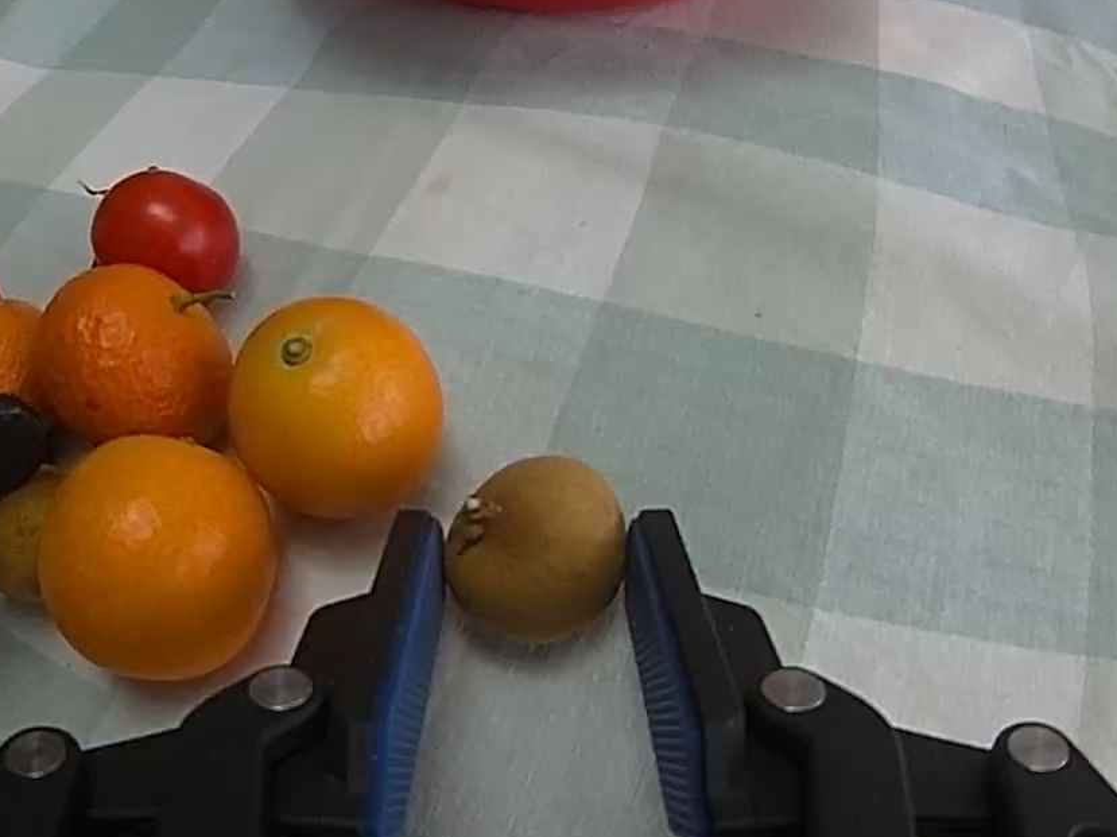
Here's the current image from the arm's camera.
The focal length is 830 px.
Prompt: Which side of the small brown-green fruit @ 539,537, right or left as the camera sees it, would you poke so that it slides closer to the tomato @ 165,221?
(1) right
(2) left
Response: 1

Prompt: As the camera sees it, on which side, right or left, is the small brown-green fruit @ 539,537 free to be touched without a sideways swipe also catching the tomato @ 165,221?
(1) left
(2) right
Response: 2

